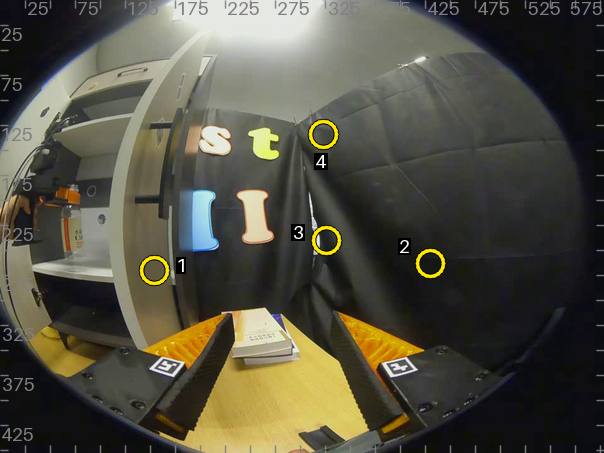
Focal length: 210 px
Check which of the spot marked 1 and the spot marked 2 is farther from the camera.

The spot marked 2

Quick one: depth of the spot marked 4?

99.7 centimeters

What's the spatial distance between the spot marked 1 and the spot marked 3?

86.2 centimeters

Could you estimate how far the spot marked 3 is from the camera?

101.1 centimeters

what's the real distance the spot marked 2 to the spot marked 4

88.7 centimeters

